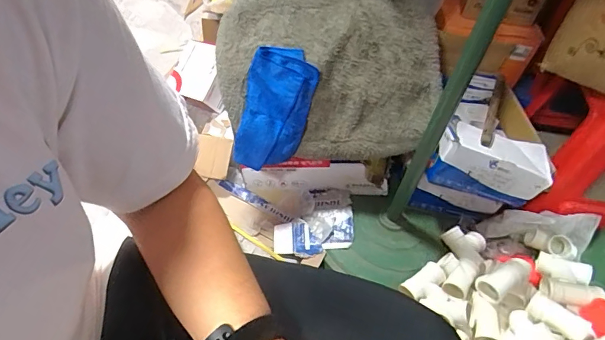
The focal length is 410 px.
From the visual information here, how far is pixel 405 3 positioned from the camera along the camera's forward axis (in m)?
1.00

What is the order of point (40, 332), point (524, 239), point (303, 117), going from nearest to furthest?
point (40, 332)
point (303, 117)
point (524, 239)

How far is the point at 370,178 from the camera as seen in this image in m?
1.18

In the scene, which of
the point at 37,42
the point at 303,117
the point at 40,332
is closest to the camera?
the point at 37,42

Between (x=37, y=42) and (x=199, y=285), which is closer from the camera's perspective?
(x=37, y=42)

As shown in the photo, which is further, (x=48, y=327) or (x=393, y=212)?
(x=393, y=212)

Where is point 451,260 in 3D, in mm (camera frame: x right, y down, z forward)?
(364, 221, 1067)

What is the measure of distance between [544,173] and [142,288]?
894mm

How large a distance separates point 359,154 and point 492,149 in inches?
11.98

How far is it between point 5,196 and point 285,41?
805 mm

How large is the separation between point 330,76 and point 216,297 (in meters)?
0.74

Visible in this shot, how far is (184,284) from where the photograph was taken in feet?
1.11

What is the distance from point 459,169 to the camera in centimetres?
103.3

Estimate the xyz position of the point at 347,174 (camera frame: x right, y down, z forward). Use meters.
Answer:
(0.124, 0.010, 1.171)

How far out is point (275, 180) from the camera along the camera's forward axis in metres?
1.20

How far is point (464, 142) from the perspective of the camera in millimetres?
985

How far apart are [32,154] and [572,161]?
1.17 metres

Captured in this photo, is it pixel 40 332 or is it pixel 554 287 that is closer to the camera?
pixel 40 332

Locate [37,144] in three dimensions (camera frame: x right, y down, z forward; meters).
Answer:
(-0.147, -0.014, 0.215)

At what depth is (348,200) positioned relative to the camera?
1.20m

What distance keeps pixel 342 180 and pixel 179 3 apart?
1328 mm

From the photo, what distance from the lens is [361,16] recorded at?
3.091ft

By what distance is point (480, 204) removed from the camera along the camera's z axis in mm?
1130
